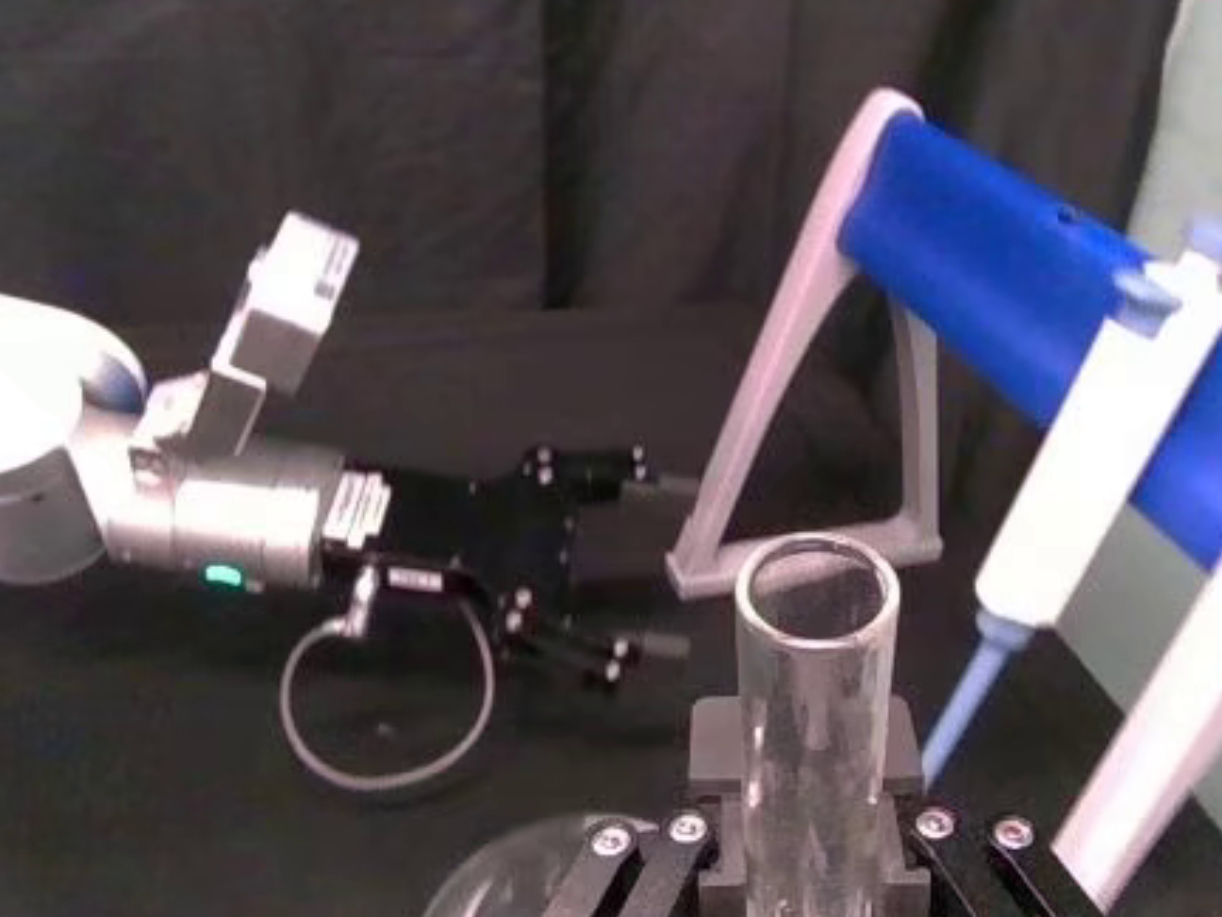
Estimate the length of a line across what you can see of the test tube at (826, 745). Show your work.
Actual span ≈ 1.6 cm
Endpoints: (745, 745), (883, 745)
Apparent span = 883 - 745 = 138 px
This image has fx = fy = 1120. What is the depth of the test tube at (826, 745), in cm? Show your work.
Distance from the camera = focal length · actual span / apparent span = 1120 · 1.6 / 138 = 13.0 cm
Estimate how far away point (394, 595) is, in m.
0.45
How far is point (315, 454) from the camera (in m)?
0.44
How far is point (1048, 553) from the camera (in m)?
0.35
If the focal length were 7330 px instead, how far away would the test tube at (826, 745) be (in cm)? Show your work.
Distance from the camera = focal length · actual span / apparent span = 7330 · 1.6 / 138 = 85.0 cm
